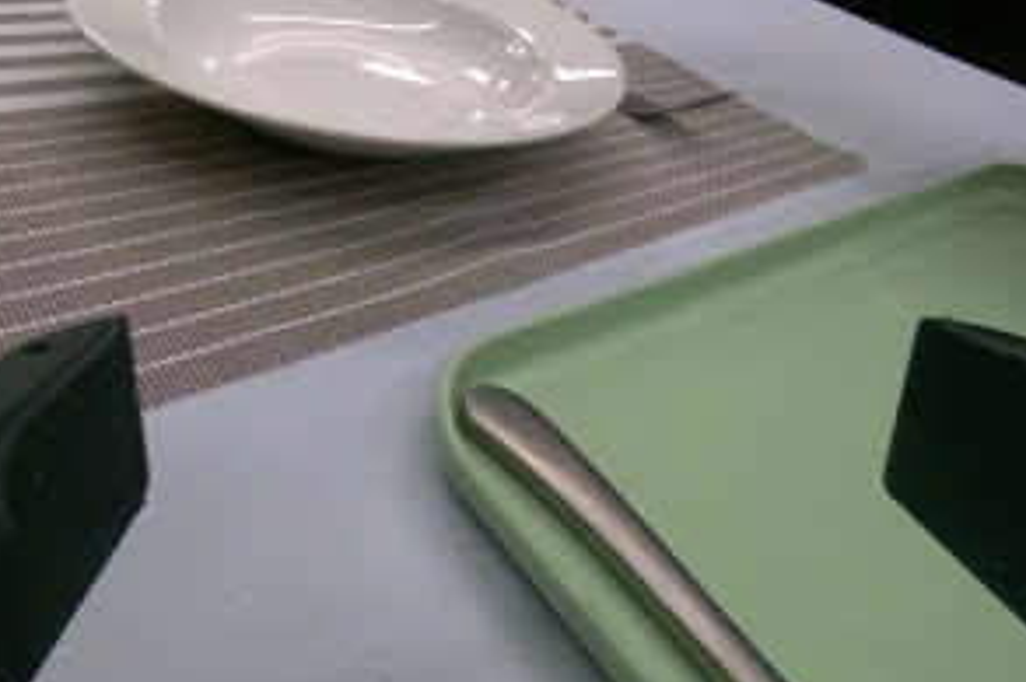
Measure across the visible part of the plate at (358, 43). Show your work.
True size ≈ 19.7 cm
Edges: (68, 0), (621, 92)
Apparent size = √((621 − 68)² + (92 − 0)²) = 561 px
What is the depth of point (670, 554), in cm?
15.7
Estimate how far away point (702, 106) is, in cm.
38.7
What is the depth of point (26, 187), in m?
0.229
